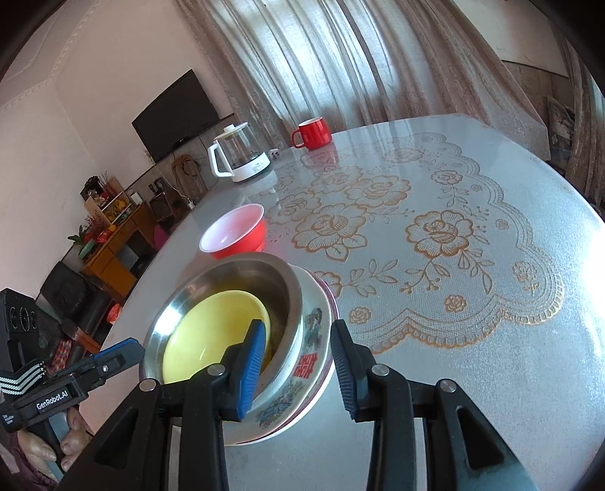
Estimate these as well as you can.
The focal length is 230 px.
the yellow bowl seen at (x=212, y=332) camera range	21.0 centimetres.
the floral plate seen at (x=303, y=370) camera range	15.6 centimetres.
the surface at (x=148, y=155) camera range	202.7 centimetres.
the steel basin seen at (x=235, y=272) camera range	23.7 centimetres.
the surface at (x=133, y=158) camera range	206.0 centimetres.
